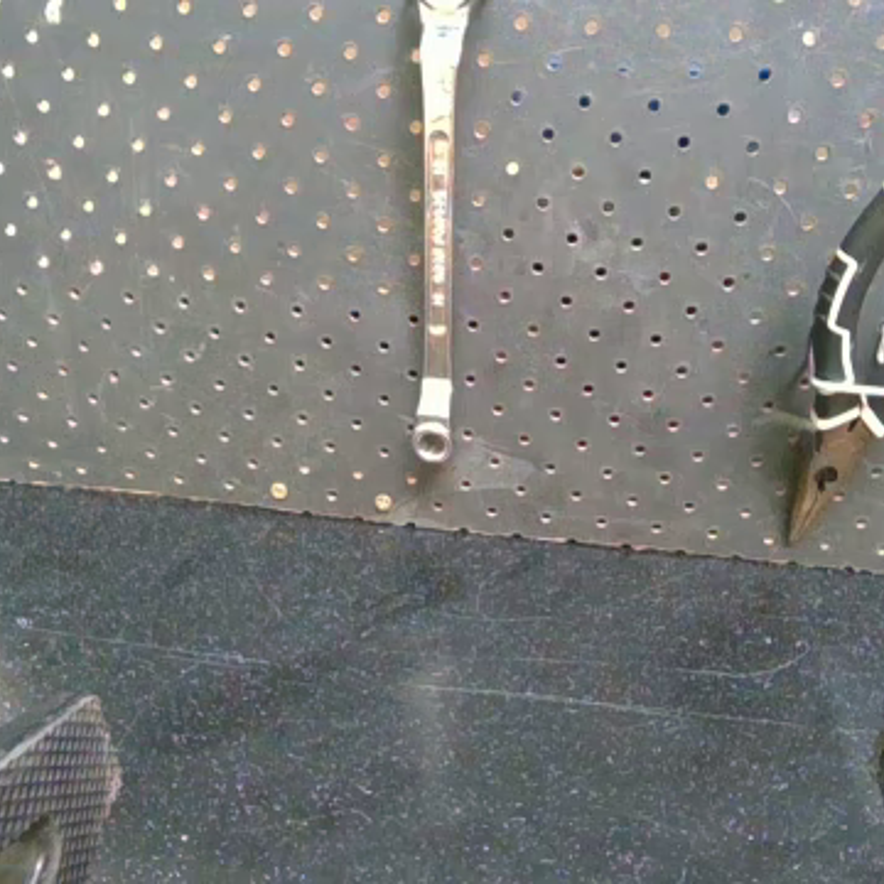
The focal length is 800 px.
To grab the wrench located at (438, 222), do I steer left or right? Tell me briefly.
The wrench located at (438, 222) lies to the gripper's left.

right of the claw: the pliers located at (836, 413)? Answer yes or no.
Yes.

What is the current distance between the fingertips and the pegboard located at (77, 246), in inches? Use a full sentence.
Measured at the fingertips, my distance to the pegboard located at (77, 246) is 13.2 in.

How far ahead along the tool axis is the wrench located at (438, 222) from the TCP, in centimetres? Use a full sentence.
The forward distance from the fingertips along the gripper's pointing direction to the wrench located at (438, 222) is 25.2 cm.

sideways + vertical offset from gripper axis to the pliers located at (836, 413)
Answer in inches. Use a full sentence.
Move the gripper 5.0 in to the right and 2.1 in down.

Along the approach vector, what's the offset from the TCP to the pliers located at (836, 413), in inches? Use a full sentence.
The axial distance from the jaws to the pliers located at (836, 413) is 8.7 in.

